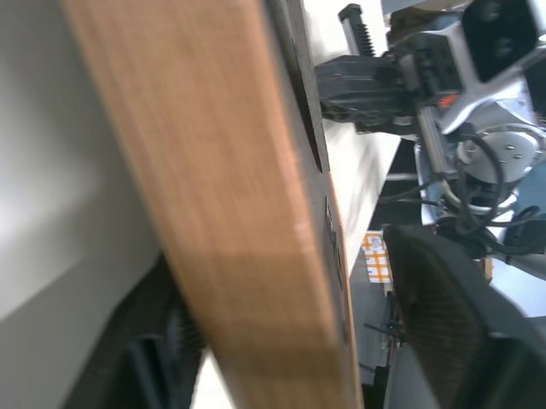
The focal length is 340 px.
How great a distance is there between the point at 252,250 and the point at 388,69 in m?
0.19

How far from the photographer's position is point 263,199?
0.182ft

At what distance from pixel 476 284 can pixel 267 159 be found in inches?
1.89

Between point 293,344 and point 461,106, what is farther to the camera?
point 461,106

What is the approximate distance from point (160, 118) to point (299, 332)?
0.147 feet

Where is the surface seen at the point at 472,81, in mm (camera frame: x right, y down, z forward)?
(117, -73, 195)

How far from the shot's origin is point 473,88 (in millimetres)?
197

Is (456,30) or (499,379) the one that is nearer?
(499,379)

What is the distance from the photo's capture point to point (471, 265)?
0.07 m

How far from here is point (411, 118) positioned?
0.737 ft

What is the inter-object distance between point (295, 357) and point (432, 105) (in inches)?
8.12

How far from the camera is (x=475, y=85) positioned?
0.20 meters

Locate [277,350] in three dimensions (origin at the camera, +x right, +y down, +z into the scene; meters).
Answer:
(0.001, 0.028, 0.064)

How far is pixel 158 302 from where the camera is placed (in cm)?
6.5

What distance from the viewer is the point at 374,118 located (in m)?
0.22

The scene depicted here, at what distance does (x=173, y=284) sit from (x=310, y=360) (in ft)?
0.10

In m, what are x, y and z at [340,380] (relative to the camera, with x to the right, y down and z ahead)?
(0.013, 0.035, 0.066)

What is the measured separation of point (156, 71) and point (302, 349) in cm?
5.6

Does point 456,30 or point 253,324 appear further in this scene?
point 456,30

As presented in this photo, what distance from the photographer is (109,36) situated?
0.05 meters

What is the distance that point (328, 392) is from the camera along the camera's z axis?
0.219 feet
